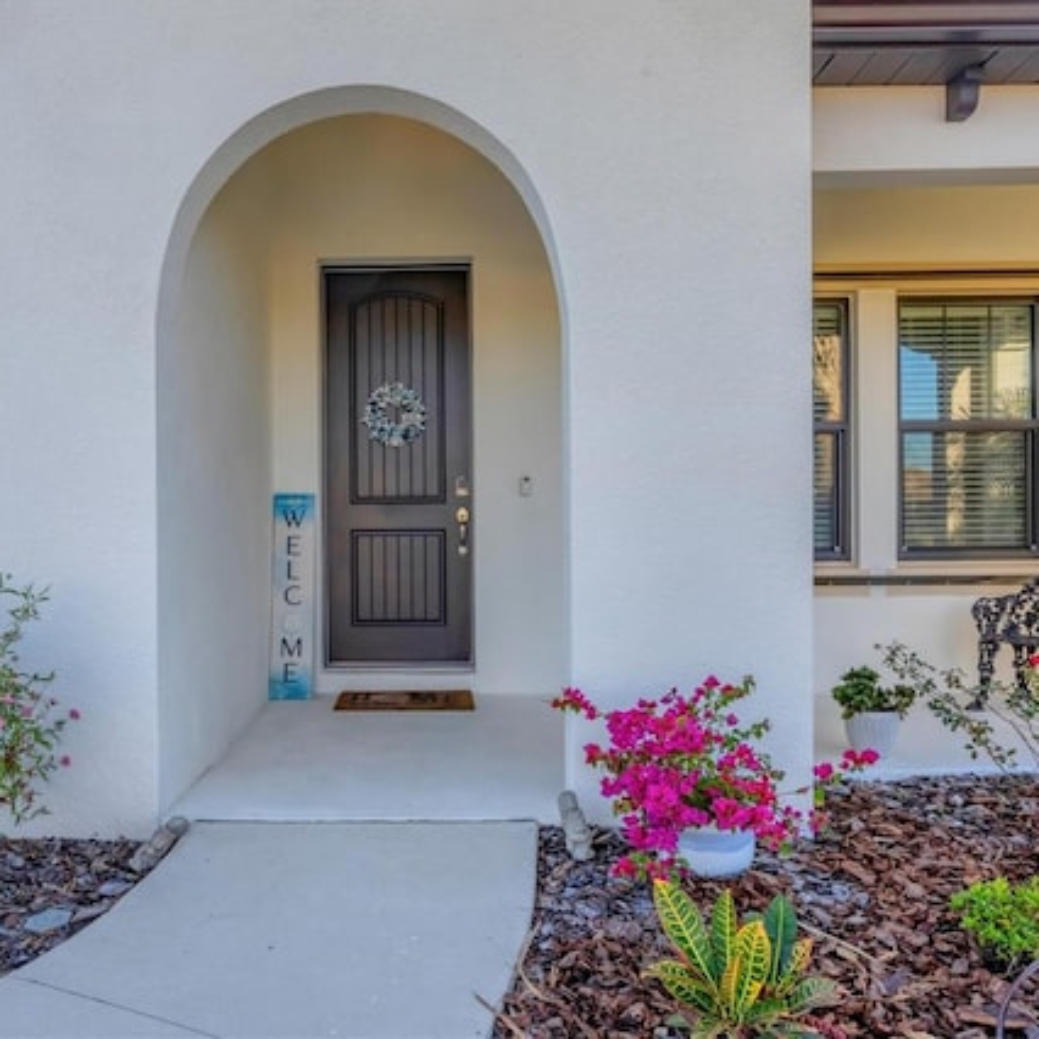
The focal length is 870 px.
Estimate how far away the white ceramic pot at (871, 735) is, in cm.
400.0
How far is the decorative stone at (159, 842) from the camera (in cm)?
311.6
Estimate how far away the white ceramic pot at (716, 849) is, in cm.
282.8
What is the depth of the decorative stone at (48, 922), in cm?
271.1
